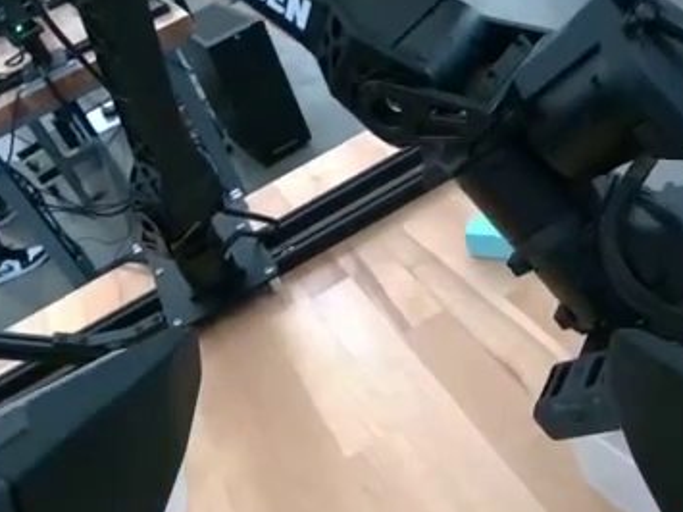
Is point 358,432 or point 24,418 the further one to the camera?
point 358,432

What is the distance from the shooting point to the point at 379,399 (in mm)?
503

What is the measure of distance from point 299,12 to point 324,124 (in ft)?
8.104

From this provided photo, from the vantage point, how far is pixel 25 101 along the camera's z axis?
5.291ft

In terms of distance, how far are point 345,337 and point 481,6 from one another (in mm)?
3091

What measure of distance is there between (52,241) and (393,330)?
5.230 feet

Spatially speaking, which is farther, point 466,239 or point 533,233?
point 466,239

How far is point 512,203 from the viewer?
0.991 ft

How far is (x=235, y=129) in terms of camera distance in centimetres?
257.4

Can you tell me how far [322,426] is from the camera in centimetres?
50.3

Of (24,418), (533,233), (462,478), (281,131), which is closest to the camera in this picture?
(24,418)

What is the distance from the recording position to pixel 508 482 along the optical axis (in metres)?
0.417

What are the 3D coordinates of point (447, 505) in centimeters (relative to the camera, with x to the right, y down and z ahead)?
(7.2, 16.9, 41.8)

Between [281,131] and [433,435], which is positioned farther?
[281,131]

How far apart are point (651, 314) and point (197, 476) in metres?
0.373

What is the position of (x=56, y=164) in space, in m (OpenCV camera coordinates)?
(-1.219, -0.392, 2.629)

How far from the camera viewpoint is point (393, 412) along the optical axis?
489mm

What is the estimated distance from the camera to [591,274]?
298mm

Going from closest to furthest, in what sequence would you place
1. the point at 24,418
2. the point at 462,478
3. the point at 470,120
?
the point at 24,418, the point at 470,120, the point at 462,478

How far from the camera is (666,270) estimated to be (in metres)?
0.283

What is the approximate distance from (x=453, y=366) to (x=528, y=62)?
0.287m

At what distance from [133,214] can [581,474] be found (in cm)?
46.2

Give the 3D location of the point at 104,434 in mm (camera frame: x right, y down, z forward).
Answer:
(-30, 23, 78)
